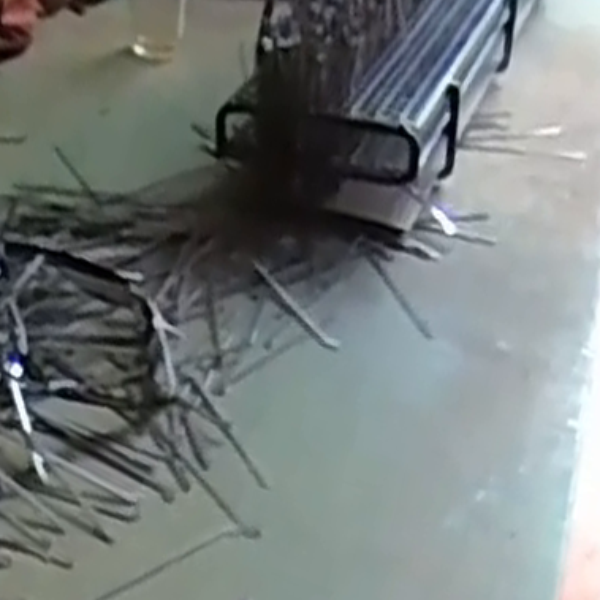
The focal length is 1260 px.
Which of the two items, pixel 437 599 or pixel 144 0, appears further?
pixel 144 0

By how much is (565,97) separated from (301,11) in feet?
0.926

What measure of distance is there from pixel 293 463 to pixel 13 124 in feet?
1.828

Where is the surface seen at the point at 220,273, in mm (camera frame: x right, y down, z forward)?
(-55, -19, 881)

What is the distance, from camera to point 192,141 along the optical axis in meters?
1.059

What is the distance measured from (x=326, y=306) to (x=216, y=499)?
196 mm

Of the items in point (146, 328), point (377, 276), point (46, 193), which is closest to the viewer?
point (146, 328)

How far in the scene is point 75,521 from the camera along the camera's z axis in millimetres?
660

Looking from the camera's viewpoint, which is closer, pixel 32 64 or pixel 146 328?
pixel 146 328

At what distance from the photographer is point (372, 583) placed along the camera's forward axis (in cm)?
63.6

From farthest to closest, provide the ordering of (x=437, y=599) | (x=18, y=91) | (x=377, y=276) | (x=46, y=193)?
(x=18, y=91) → (x=46, y=193) → (x=377, y=276) → (x=437, y=599)

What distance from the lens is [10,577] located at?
0.622 meters

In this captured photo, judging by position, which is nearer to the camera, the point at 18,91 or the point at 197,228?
the point at 197,228

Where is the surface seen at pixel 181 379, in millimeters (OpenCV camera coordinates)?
(-72, 48, 760)

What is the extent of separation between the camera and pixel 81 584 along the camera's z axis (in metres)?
0.619

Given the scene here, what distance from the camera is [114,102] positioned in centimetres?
123.0

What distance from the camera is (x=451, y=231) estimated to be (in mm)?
921

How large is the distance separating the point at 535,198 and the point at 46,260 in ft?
1.259

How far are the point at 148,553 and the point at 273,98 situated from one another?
16.35 inches

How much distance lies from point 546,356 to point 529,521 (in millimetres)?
150

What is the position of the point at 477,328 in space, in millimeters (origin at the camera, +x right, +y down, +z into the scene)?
(115, 18, 832)

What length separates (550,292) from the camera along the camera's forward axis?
848 millimetres

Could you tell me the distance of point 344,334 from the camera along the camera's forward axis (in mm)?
814
